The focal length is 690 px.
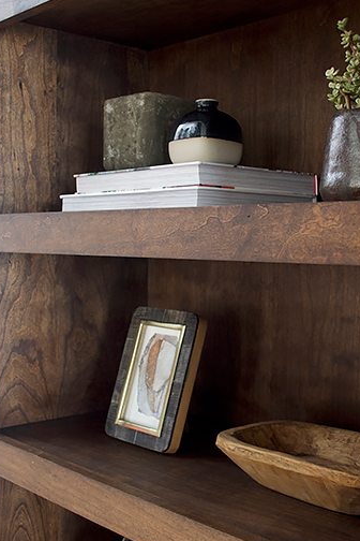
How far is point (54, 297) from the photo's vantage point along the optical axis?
127cm

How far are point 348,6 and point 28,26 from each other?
54cm

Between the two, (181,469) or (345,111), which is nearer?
(345,111)

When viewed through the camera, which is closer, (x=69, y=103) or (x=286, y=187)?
(x=286, y=187)

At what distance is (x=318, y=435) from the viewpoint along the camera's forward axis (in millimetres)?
963

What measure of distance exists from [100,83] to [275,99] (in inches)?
14.7

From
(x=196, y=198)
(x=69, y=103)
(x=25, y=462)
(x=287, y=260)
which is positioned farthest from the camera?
(x=69, y=103)

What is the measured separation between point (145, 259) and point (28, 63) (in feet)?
1.43

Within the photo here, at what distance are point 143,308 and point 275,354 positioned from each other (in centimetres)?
25

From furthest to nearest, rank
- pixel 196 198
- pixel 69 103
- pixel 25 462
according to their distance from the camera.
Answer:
pixel 69 103 → pixel 25 462 → pixel 196 198

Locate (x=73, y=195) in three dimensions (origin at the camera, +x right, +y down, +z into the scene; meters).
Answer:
(-0.16, -0.11, 1.07)

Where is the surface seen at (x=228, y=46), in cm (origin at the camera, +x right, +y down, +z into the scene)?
(8, -38, 119)

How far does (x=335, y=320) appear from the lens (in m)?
1.02

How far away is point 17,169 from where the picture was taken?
120 centimetres

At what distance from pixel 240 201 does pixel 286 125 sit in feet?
0.79

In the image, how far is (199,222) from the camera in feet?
2.56

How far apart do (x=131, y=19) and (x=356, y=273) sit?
0.56 m

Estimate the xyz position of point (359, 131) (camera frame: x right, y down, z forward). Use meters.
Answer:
(0.20, -0.15, 0.75)

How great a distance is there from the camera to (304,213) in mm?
657

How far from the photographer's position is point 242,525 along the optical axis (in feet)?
2.51

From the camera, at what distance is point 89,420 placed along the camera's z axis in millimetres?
1270

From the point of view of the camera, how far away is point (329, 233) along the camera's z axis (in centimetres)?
63

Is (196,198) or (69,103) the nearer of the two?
(196,198)
